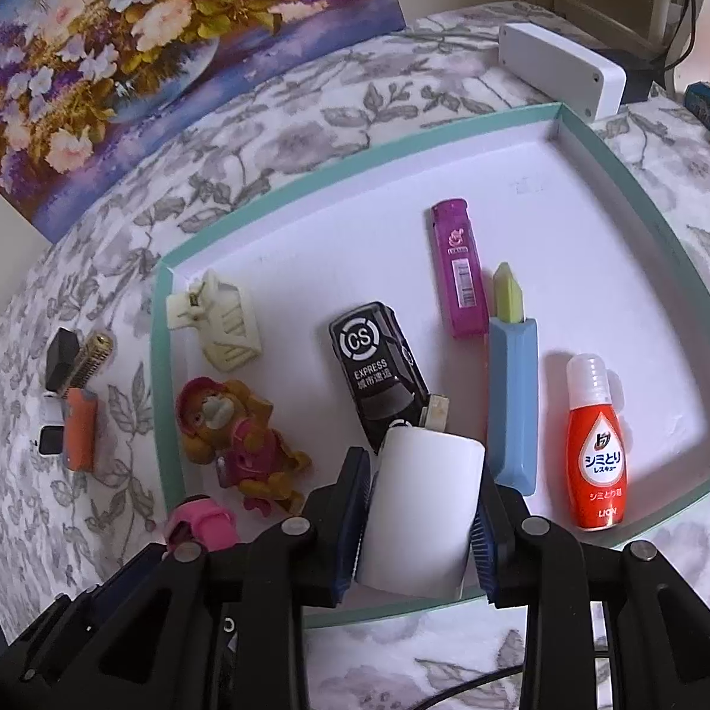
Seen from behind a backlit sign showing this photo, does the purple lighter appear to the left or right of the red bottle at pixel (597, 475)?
right
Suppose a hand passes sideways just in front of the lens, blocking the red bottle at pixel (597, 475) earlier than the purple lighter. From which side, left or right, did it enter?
right
